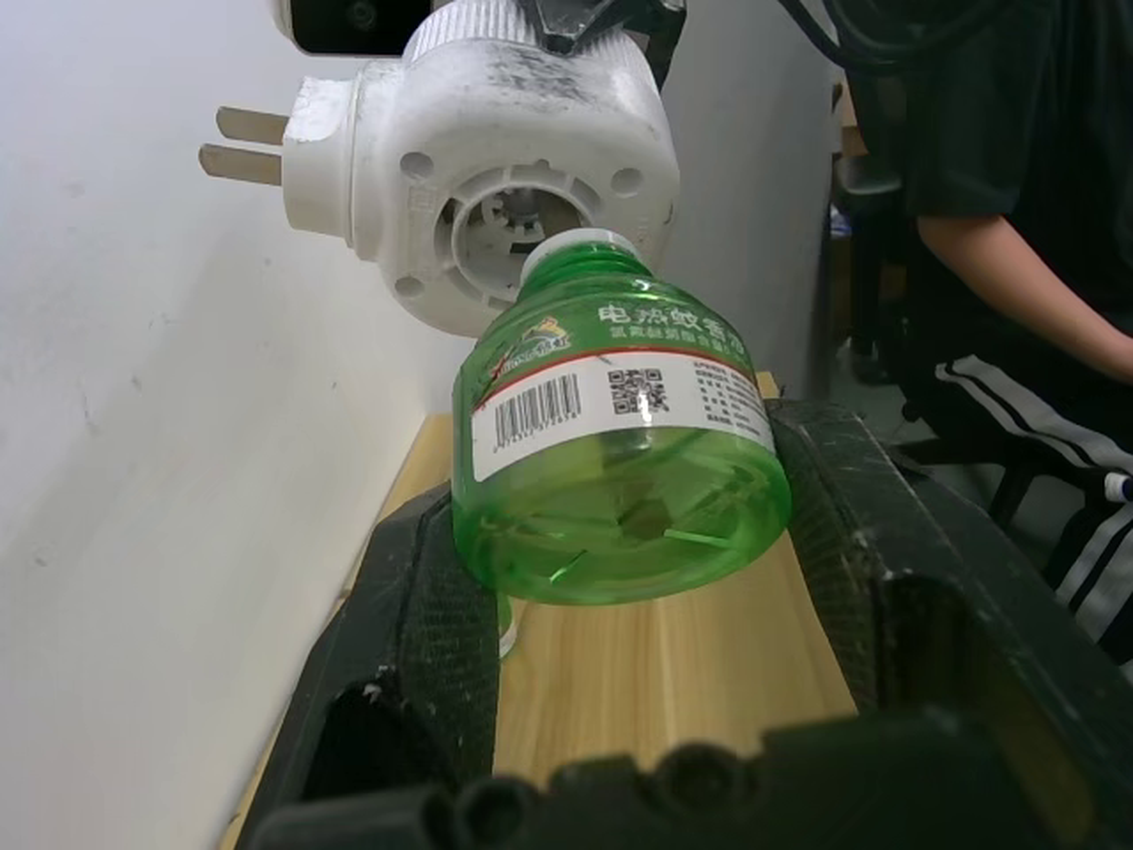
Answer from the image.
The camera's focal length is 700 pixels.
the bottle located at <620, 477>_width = 38 mm.
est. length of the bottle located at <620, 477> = 54 mm.
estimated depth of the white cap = 106 mm.
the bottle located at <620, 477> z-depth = 75 mm.
